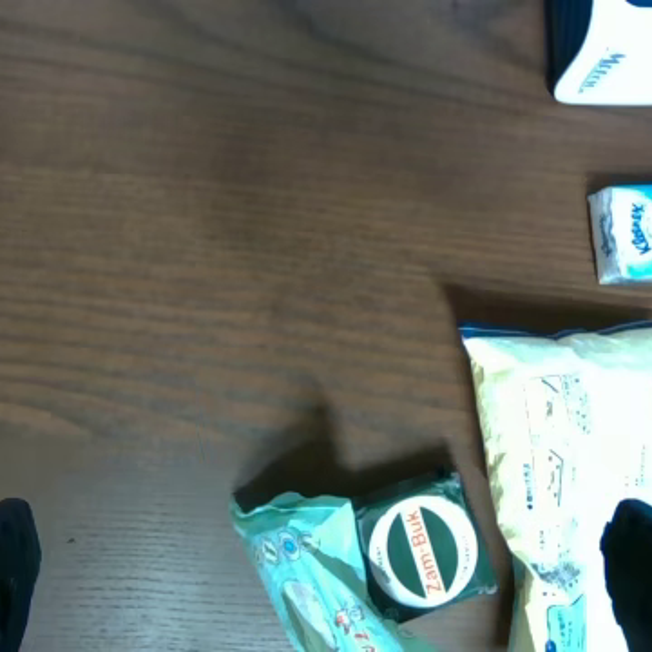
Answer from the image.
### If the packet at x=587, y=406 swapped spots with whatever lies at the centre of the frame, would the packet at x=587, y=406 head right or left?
left

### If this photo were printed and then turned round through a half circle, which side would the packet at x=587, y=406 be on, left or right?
left

